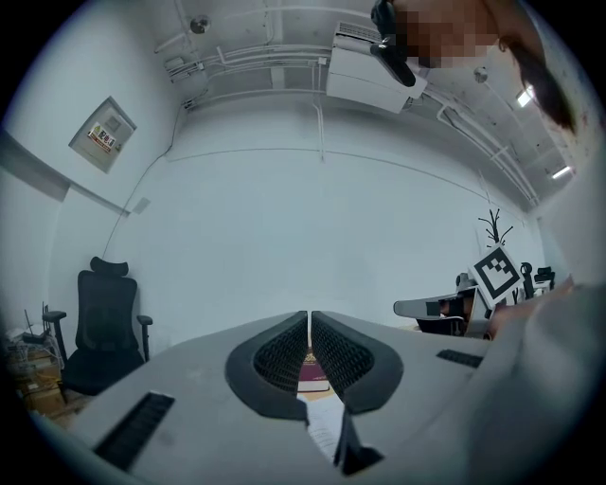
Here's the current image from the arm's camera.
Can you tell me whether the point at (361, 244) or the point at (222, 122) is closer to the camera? point at (361, 244)
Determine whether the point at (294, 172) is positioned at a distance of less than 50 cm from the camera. no
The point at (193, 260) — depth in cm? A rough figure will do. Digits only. 85
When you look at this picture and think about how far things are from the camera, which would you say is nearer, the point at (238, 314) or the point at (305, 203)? point at (238, 314)
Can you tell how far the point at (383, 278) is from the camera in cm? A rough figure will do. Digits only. 88
